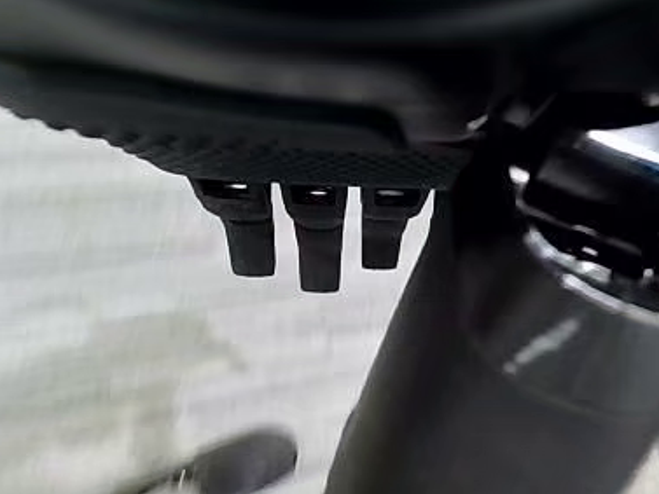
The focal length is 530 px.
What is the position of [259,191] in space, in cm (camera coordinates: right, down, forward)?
(-1.6, -1.3, 12.7)

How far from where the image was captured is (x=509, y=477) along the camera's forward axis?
0.240 ft

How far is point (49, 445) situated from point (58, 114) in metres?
0.593

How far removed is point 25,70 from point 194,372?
0.578 m

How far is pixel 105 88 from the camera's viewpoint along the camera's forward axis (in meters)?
0.065

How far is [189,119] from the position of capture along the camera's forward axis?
70 mm

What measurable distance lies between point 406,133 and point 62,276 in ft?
2.032

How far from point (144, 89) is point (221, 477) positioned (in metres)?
0.575

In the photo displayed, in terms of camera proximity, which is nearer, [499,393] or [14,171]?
[499,393]

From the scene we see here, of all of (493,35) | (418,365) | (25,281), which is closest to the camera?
(493,35)

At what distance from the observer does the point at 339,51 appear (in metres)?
0.056

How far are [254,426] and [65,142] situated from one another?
15.37 inches

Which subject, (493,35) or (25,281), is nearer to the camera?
(493,35)

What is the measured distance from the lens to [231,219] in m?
0.143

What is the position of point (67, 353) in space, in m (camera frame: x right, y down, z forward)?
(-0.275, 0.114, 0.589)

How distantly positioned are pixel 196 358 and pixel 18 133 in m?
0.321

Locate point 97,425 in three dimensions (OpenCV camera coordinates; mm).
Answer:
(-241, 188, 575)

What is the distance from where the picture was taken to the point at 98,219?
634 millimetres

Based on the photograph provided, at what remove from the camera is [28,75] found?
6.5 centimetres

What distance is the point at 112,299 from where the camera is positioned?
0.612 metres

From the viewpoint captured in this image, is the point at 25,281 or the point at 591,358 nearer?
the point at 591,358

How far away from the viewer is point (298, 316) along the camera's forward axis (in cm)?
64.9

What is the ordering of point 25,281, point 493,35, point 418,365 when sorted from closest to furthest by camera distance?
1. point 493,35
2. point 418,365
3. point 25,281
